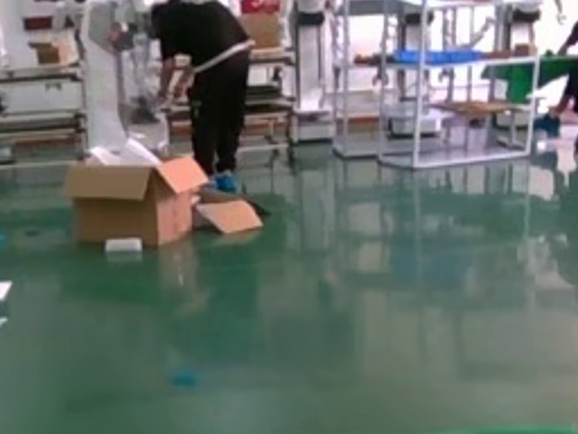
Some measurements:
Of the point at (132, 254) and the point at (145, 10), the one in front from the camera's view is the point at (132, 254).
In this photo, of the point at (574, 342) and the point at (10, 19), the one closer to the camera is the point at (574, 342).
Between the point at (41, 421) and the point at (16, 154), the one more in the foreground is the point at (41, 421).
